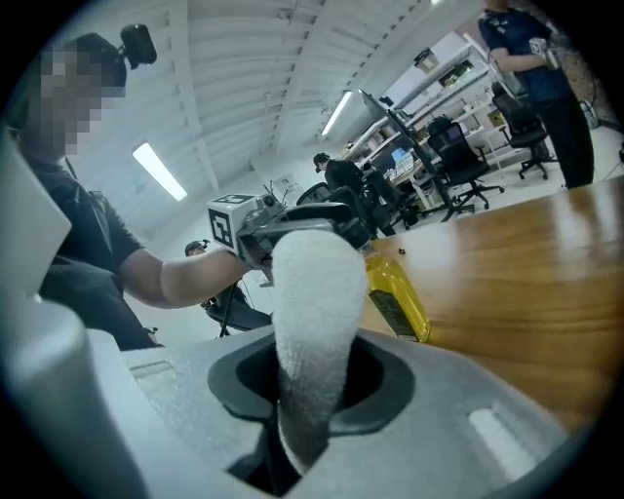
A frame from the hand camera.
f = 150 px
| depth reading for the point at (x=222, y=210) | 177 mm |
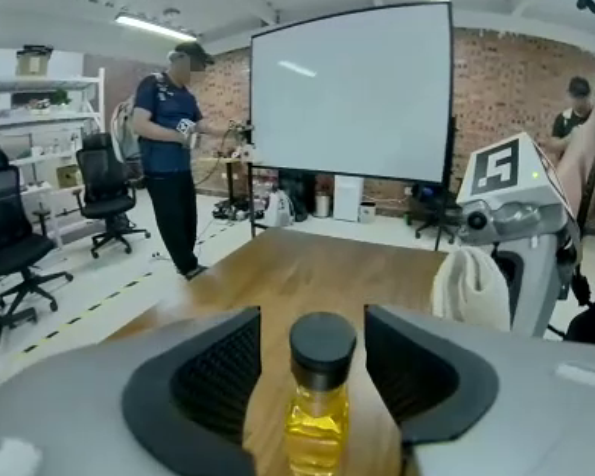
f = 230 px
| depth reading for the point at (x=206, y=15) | 2399 mm |
